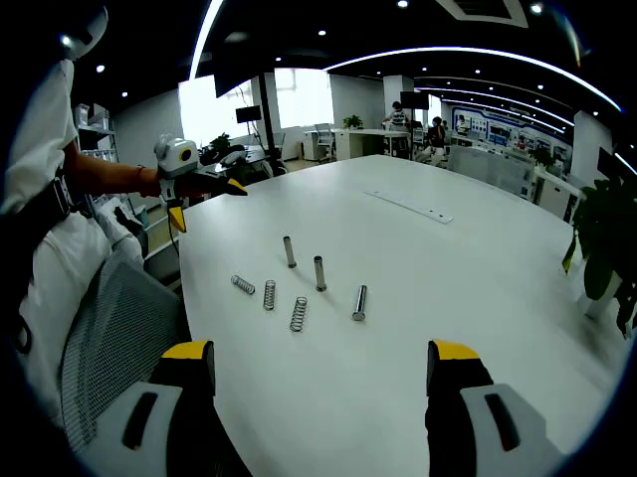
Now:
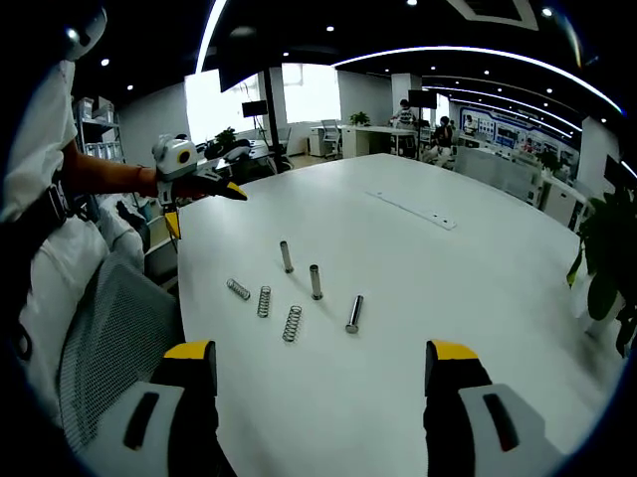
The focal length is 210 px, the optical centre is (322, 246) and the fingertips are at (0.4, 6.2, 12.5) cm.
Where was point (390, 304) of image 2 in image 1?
[393, 294]
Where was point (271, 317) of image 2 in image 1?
[276, 309]
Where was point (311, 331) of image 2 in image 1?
[317, 321]
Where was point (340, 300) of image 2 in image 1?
[344, 292]
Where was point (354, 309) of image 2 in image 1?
[359, 299]
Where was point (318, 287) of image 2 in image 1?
[322, 279]
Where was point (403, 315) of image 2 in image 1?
[406, 304]
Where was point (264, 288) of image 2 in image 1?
[268, 282]
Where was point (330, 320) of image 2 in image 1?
[335, 310]
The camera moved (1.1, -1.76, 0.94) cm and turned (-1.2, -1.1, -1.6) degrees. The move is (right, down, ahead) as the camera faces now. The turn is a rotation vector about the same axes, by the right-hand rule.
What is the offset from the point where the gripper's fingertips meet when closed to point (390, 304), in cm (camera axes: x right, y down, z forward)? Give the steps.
Same point in image 1: (393, 294)
Lens distortion: too large to triangulate
Estimated depth ≈ 28.4 cm
Right of the camera ≈ 9.9 cm
Down from the camera ≈ 8.4 cm
Offset = (right, down, depth) − fingertips = (9.9, 8.4, 28.4) − (0.4, 6.2, 12.5) = (9.5, 2.2, 15.9) cm
If I closed now, would that point be between the fingertips? no
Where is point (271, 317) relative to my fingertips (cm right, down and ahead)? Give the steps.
Same point in image 1: (276, 309)
Lens distortion: too large to triangulate
Estimated depth ≈ 28.0 cm
Right of the camera ≈ -7.2 cm
Down from the camera ≈ 10.1 cm
Offset = (right, down, depth) − fingertips = (-7.2, 10.1, 28.0) − (0.4, 6.2, 12.5) = (-7.6, 3.9, 15.5) cm
If I closed now, would that point be between the fingertips? no
